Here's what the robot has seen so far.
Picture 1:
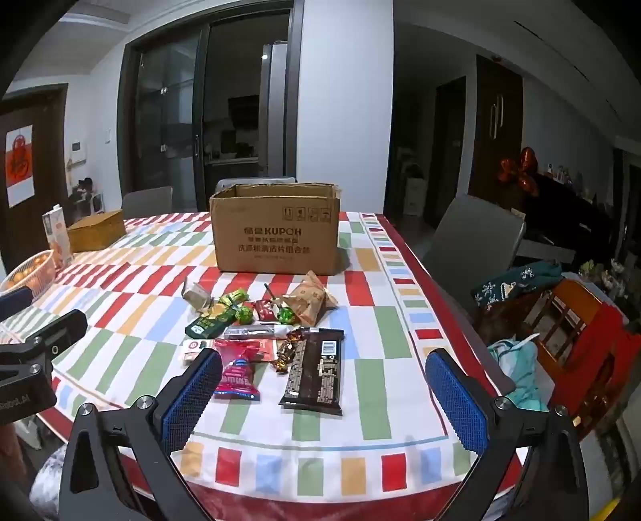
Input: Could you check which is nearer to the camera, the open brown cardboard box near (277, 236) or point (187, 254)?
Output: open brown cardboard box near (277, 236)
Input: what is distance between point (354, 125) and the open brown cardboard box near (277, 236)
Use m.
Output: 1.284
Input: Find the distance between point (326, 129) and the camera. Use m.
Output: 1.343
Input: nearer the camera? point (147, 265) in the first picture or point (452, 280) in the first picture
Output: point (147, 265) in the first picture
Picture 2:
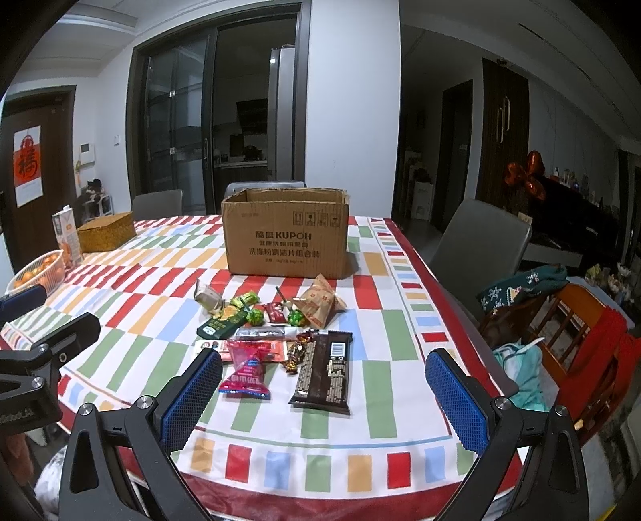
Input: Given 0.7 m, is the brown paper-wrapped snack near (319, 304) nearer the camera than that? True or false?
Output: True
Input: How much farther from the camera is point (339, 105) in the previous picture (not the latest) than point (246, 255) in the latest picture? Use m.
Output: 0.809
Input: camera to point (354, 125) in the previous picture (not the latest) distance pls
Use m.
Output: 1.327
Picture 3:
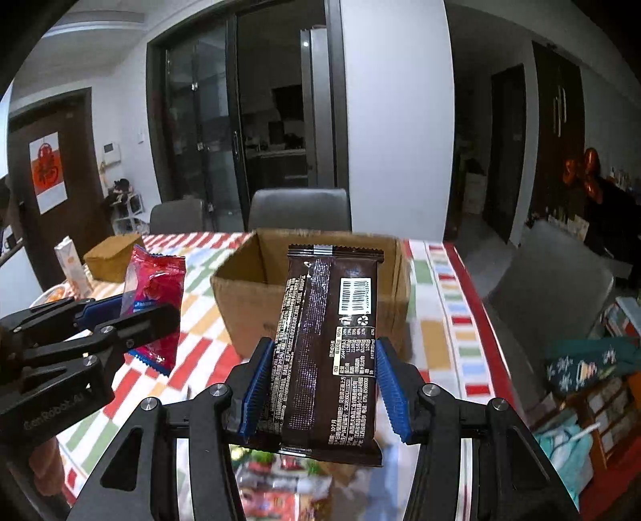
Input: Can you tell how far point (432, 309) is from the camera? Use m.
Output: 0.425
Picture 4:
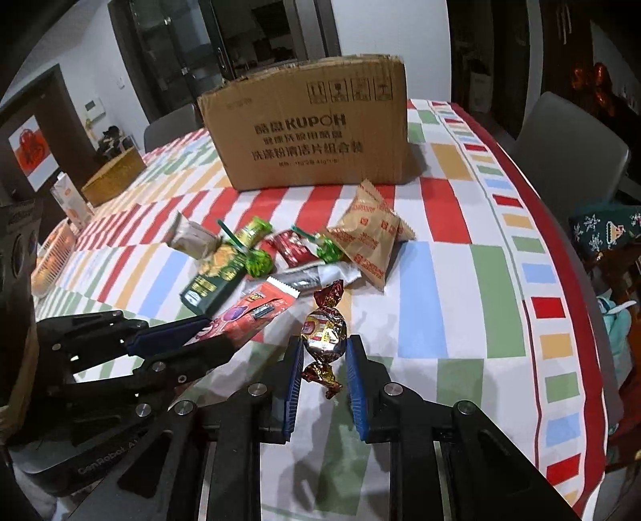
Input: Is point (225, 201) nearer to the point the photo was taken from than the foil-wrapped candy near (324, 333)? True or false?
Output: False
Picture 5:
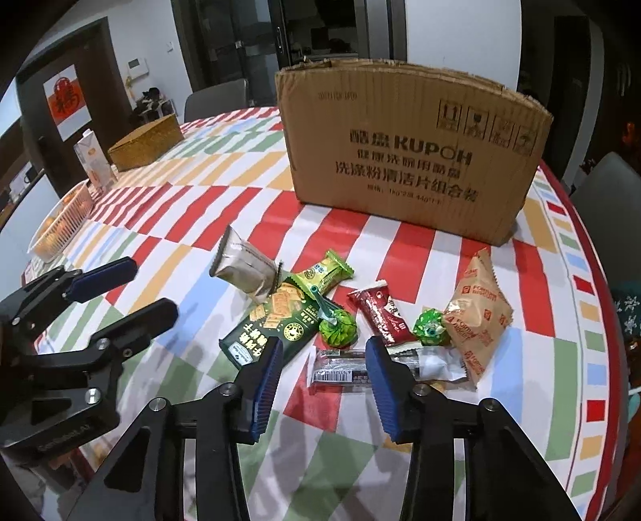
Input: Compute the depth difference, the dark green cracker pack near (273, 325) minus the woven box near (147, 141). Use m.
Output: -0.271
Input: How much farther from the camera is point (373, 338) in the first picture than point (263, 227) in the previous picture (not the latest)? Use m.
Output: 0.076
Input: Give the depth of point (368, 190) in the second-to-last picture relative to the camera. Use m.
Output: 0.206
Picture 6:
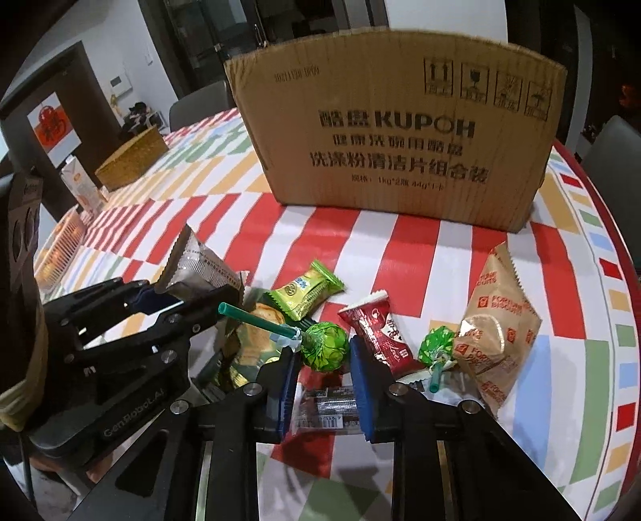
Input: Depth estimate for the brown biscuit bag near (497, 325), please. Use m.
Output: 0.094
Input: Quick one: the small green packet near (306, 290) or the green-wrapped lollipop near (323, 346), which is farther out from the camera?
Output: small green packet
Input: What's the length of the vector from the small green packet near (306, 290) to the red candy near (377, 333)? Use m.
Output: 0.055
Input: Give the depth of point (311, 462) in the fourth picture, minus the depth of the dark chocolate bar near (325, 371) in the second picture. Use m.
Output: -0.141
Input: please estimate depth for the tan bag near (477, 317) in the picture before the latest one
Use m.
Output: 0.128
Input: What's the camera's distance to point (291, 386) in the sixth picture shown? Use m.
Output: 0.088
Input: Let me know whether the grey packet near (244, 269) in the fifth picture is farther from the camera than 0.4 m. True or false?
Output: False
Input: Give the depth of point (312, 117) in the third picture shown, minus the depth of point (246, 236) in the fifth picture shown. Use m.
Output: 1.129
